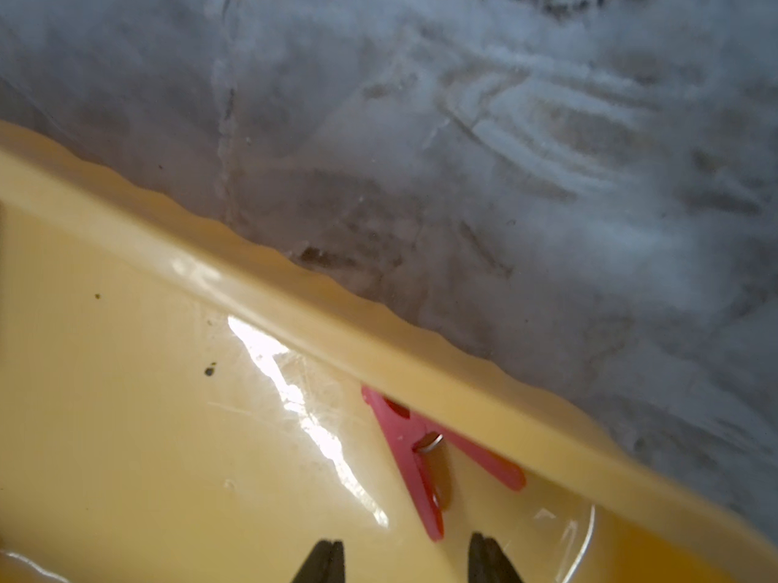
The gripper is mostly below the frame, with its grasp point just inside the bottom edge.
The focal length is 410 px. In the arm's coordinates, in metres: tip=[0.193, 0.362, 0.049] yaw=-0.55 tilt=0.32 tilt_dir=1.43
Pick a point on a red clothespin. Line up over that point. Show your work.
Red clothespin: pixel (414, 433)
Spot straight below the gripper: (422, 496)
Error right in the image ≈ -0.003 m
Error up in the image ≈ 0.018 m
Image right, in the arm's axes = (cos(yaw), sin(yaw)) = (cos(-0.55), sin(-0.55)) = (0.853, -0.523)
Image up, in the arm's axes = (-sin(yaw), cos(yaw)) = (0.523, 0.853)
Move = error right × image right + error up × image up = -0.003 × (0.853, -0.523) + 0.018 × (0.523, 0.853) = (0.007, 0.017) m
Goal = tip + move = (0.193, 0.362) + (0.007, 0.017) = (0.200, 0.379) m
Distance to move = √(0.007² + 0.017²) = 0.018 m
Already lined up (within 0.02 m)? 0.018 < 0.02, so yes
